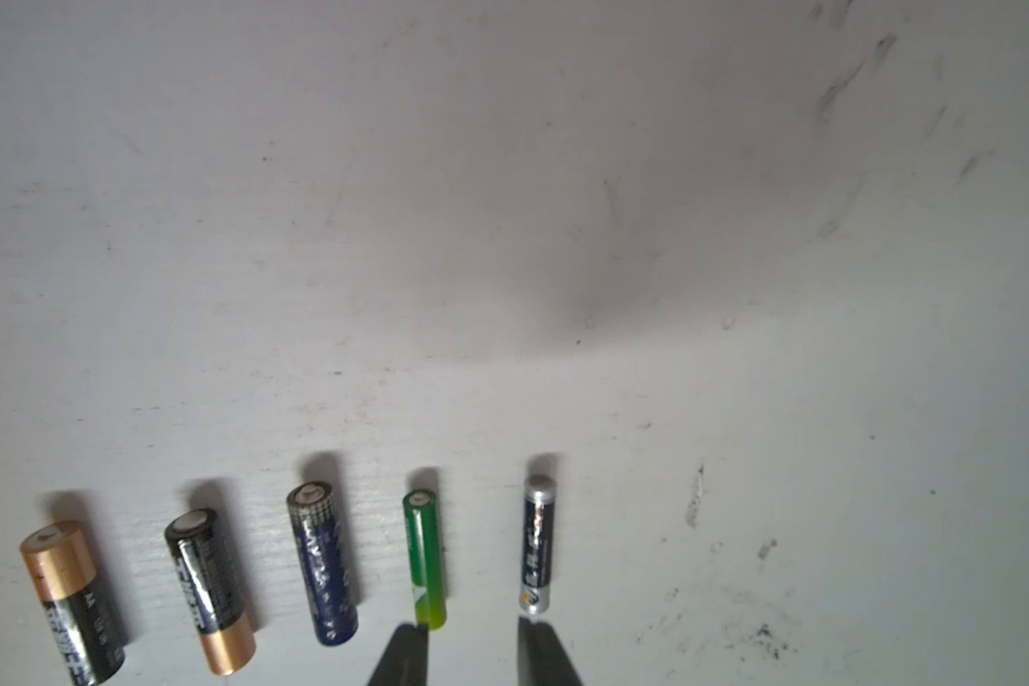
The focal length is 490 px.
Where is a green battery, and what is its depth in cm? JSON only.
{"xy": [421, 503], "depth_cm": 14.1}
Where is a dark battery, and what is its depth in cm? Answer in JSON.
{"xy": [310, 499], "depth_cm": 13.7}
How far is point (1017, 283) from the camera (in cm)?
13.9
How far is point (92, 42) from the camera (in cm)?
11.0
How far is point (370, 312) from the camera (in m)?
0.131
